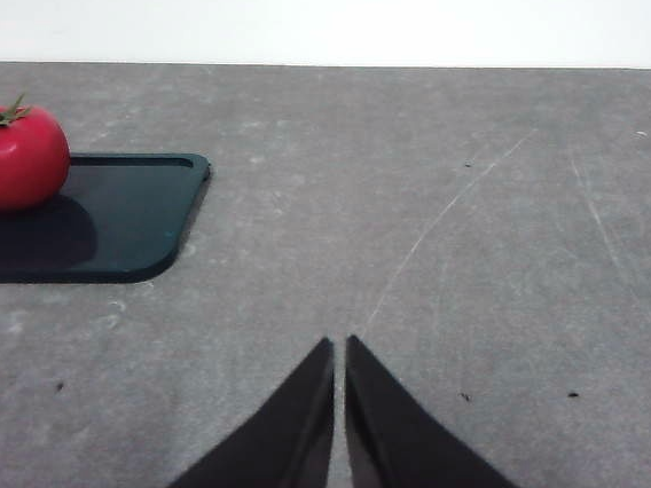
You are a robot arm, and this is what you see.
From the viewpoint of this photo, the flat black tray located at [123, 214] is 376 mm away.
Of the spot at pixel [484, 175] and the tomato located at [10, 159], the one in front from the camera's view is the tomato located at [10, 159].
Relative to the camera, the spot at pixel [555, 31] is deeper than the spot at pixel [312, 260] by 311 mm.
Looking through the camera, the spot at pixel [235, 454] is about 76 mm away.
In camera coordinates, the spot at pixel [287, 465] has a depth of 73 mm.
The vector from the tomato located at [10, 159] to the flat black tray located at [123, 214] has a length of 76 mm.
The spot at pixel [123, 319] and the spot at pixel [351, 242] differ in depth, and the closer of them is the spot at pixel [123, 319].
The straight-line distance between the spot at pixel [351, 242] and the spot at pixel [484, 175] is 154 mm.
